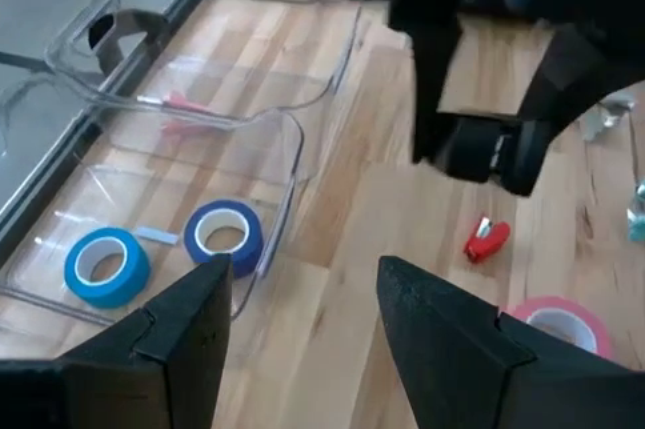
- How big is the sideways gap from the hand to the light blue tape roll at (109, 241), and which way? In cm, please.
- left: 14.1 centimeters
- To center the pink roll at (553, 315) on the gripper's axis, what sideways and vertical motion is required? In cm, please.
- right: 18.4 centimeters, down: 11.3 centimeters
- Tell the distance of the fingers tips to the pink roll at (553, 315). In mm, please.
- about 265 millimeters
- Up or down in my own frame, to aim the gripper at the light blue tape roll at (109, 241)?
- down
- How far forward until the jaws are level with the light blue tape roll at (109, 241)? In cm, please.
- about 22.6 centimeters
